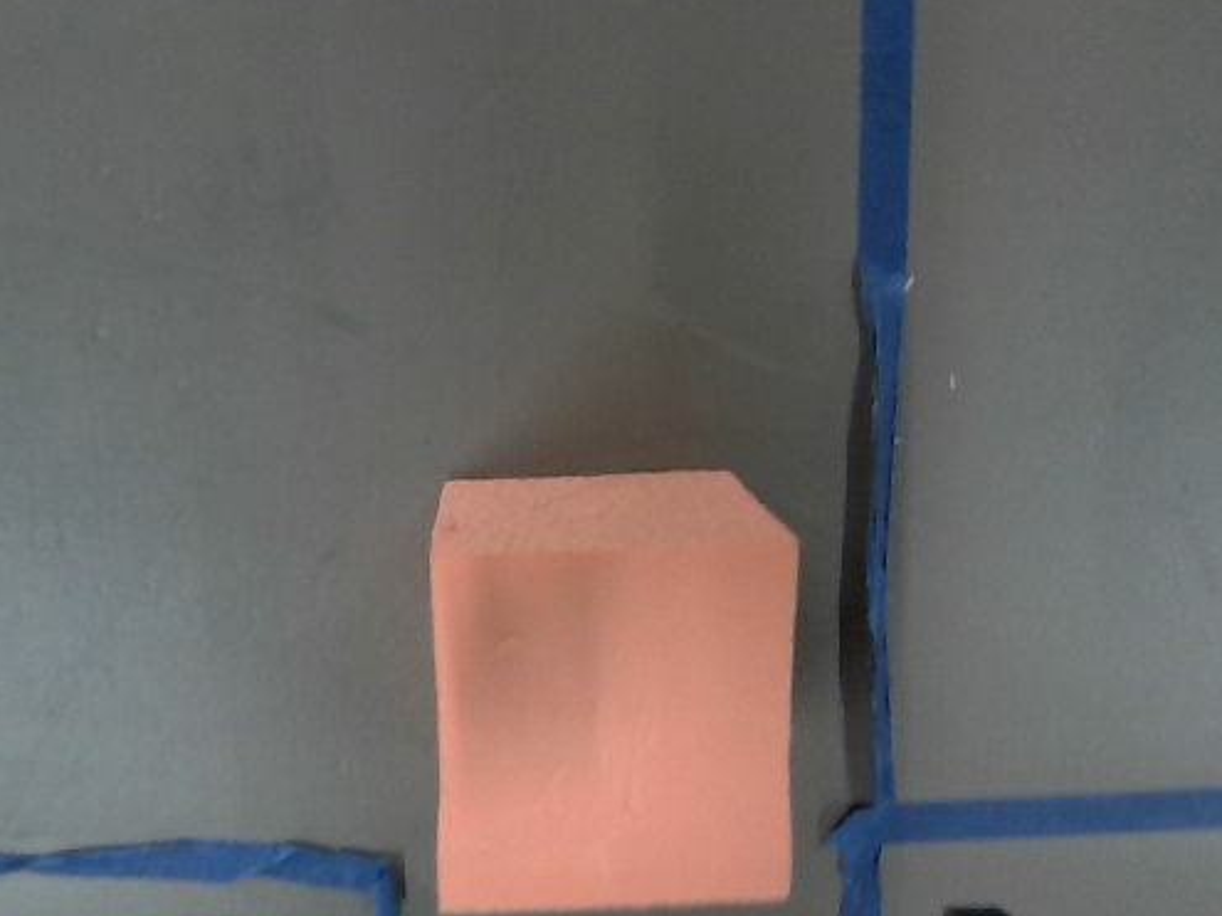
(1) How much jaw opening does the orange block require, in millimeters? Just the number.
Solution: 56
(2) Let me know the length of the orange block. Give it in millimeters. Just the number.
Solution: 80
(3) Work out how far the orange block is from the camera's viewpoint. Give it in millimeters. Just the number.
Solution: 179
